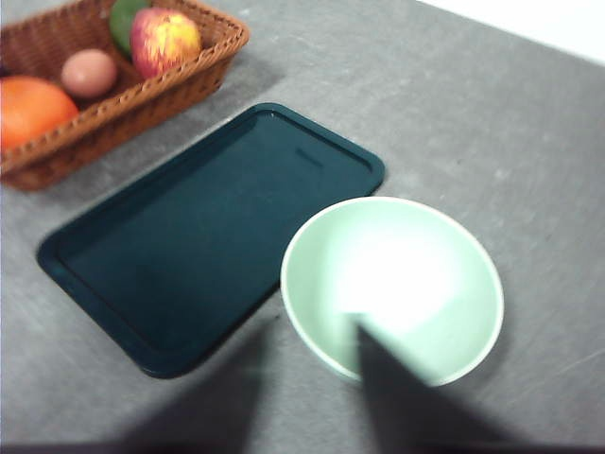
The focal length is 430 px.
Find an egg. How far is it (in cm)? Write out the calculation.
Pixel: (89, 73)
Endpoints: (88, 49), (88, 97)
Size in pixels = 97 − 49 = 48 px
True size ≈ 4.8 cm
Distance from the camera = focal length × true size / size in pixels = 430 × 4.8 / 48 = 43.0 cm
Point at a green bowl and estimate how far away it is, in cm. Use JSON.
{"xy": [388, 264], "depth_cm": 33.9}
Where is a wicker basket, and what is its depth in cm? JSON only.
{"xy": [137, 104], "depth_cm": 36.4}
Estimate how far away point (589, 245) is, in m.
0.36
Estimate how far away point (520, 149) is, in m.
0.44
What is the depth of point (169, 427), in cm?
7.1
